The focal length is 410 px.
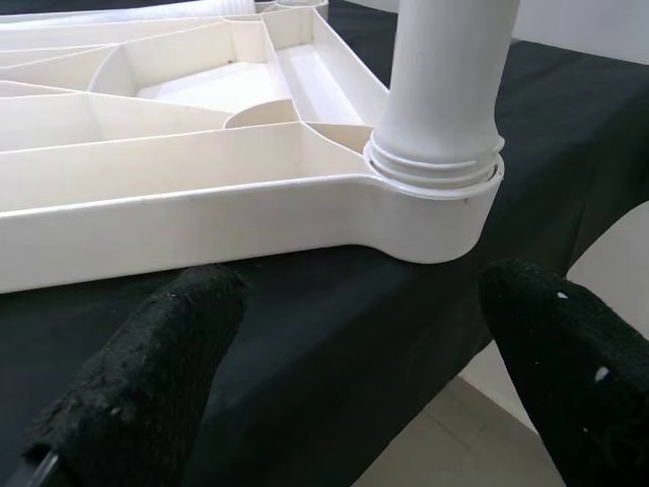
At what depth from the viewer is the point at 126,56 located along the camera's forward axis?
0.816 ft

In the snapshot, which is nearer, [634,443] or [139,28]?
[634,443]

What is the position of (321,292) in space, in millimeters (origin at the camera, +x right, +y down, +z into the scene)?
(-2, 16, 139)

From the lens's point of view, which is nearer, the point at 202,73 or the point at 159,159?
the point at 159,159

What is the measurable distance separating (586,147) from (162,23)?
281mm

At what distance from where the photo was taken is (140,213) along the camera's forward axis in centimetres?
11.9

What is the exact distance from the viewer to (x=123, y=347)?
0.063m

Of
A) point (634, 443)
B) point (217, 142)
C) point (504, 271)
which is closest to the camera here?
point (634, 443)

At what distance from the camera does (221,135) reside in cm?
14.5

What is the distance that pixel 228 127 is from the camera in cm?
15.2

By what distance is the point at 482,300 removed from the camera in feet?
0.341

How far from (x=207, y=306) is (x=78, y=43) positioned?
28.5 cm

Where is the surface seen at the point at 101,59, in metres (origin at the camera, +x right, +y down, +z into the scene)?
(-0.127, -0.105, 0.234)

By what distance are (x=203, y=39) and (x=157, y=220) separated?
0.209m

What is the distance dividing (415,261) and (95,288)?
0.107 meters

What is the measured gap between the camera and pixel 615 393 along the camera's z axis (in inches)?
2.36

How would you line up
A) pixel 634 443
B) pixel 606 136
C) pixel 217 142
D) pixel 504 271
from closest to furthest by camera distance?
1. pixel 634 443
2. pixel 504 271
3. pixel 217 142
4. pixel 606 136

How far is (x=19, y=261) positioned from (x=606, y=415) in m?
0.150

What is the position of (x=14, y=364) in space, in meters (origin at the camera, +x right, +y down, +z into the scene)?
(-0.089, 0.034, 0.117)

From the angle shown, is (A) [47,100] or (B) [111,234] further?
(A) [47,100]

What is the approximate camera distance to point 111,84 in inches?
8.47

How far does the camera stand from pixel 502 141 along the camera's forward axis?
116 millimetres

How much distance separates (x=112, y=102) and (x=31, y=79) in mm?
75
